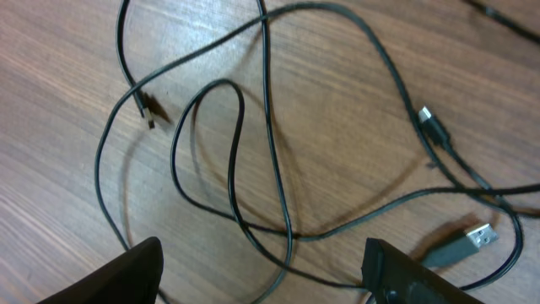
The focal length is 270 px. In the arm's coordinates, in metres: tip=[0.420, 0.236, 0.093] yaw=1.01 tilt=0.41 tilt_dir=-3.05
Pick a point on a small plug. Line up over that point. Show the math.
Small plug: pixel (461, 245)
Going straight down, the gripper lands at: (305, 186)
Gap right in the picture ≈ 0.097 m
Gap up in the picture ≈ -0.028 m
Picture right, in the arm's axes = (cos(yaw), sin(yaw)) = (cos(1.01), sin(1.01)) = (0.532, 0.847)
Picture up, in the arm's axes = (-sin(yaw), cos(yaw)) = (-0.847, 0.532)
Move = gap right * picture right + gap up * picture up = 0.097 * (0.532, 0.847) + (-0.028) * (-0.847, 0.532) = (0.075, 0.067) m
New position = tip + move = (0.420, 0.236) + (0.075, 0.067) = (0.495, 0.303) m
Distance to move = sqrt(0.075^2 + 0.067^2) = 0.101 m
Already lined up (within 0.02 m)? 0.101 >= 0.02, so no
